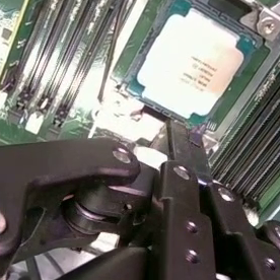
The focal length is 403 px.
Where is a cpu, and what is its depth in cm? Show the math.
Position in the image: (196, 63)
Edges: (164, 106), (216, 22)
Size in the image = sqrt((216 - 164)^2 + (106 - 22)^2) = 99 px
Physical size ≈ 4.8 cm
Depth = focal length * physical size / size in the image = 403 * 4.8 / 99 = 19.5 cm
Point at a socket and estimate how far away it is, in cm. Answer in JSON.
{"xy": [264, 42], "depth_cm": 20.0}
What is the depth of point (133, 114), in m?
0.22
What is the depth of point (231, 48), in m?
0.20
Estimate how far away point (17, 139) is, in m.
0.23
